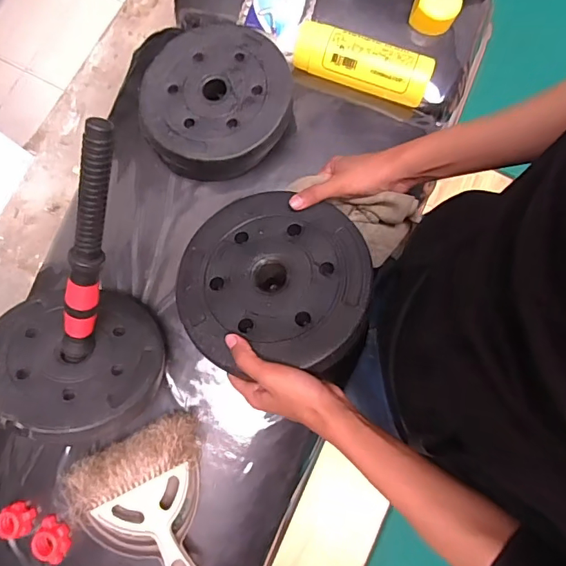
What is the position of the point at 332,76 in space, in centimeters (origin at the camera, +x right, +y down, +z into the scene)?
(6.6, -27.6, 62.1)

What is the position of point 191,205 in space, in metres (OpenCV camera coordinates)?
(-0.117, -0.100, 0.592)

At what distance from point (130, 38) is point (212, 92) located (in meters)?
0.940

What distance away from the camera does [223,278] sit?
45.3cm

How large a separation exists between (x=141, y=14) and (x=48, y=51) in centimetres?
52.1

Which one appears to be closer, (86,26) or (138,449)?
(138,449)

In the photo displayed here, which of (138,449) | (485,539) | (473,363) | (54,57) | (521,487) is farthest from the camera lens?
(54,57)

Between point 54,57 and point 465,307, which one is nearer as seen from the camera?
point 465,307

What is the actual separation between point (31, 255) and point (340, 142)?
3.193 feet

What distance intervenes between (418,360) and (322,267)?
134 mm

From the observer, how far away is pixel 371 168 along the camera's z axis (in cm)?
45.3

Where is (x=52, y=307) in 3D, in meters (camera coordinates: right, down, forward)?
(-0.273, 0.029, 0.543)

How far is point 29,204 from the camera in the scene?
1.230 metres

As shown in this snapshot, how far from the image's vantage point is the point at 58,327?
0.527 meters

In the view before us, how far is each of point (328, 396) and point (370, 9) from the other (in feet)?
1.913

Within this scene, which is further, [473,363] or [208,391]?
[208,391]

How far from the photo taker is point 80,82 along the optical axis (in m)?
1.294

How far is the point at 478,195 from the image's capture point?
43.9cm

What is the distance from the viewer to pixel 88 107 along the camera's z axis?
4.254 feet

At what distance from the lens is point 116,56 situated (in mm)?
1302

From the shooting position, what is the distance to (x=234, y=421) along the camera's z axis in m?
0.575

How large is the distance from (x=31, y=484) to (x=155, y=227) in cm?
36.2

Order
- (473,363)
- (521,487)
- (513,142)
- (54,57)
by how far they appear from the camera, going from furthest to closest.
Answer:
(54,57), (513,142), (473,363), (521,487)
